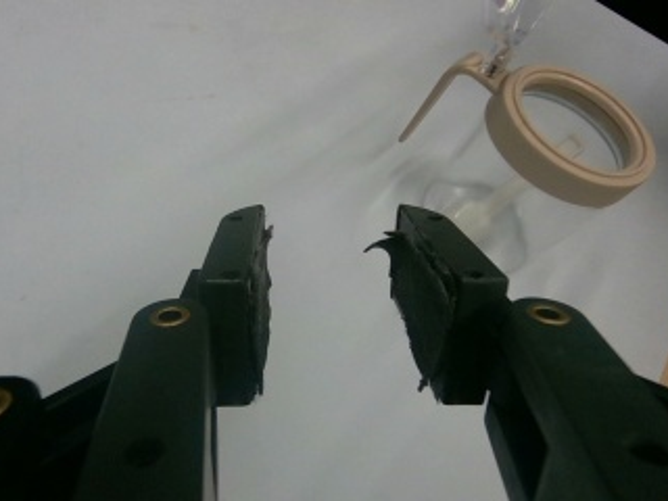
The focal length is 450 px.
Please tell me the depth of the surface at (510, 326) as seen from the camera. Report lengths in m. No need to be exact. Roughly 0.08 m from the viewpoint.
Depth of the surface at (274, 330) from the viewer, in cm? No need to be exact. 23 cm from the camera.
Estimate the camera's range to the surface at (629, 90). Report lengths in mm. The depth is 457 mm.
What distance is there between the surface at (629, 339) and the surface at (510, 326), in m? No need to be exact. Just about 0.27 m.
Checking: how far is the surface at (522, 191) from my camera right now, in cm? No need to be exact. Somewhere near 24 cm.
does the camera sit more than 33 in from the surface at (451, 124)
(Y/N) N.
